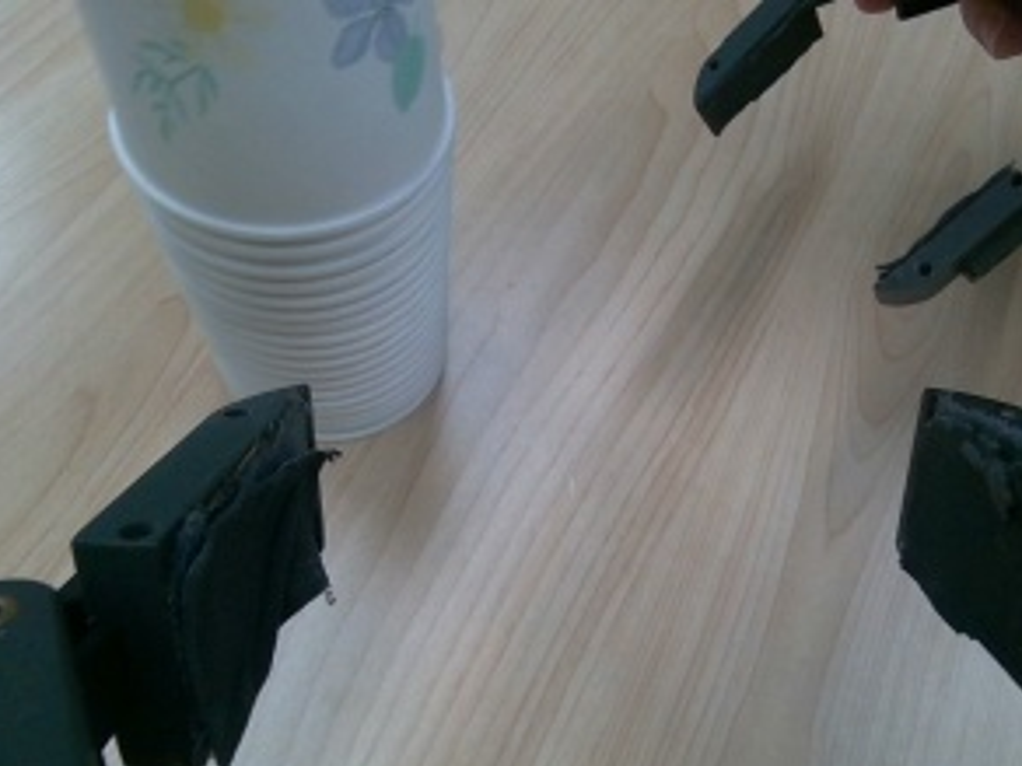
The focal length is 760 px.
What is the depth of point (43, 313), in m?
0.241
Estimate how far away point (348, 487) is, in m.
0.225
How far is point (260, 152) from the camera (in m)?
0.134
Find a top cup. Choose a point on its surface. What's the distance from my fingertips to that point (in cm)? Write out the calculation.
Where the fingertips would meet: at (604, 463), depth ~ 11.2 cm
Top cup: at (281, 99), depth ~ 12.7 cm
Forward = object depth - fingertip depth = 12.7 - 11.2 = 1.5 cm
Right of the fingertips ~ -5.3 cm
Down from the fingertips ~ -6.0 cm
Total distance = sqrt(forward**2 + right**2 + down**2) = sqrt(1.5**2 + (-5.3)**2 + (-6.0)**2) = 8.1 cm
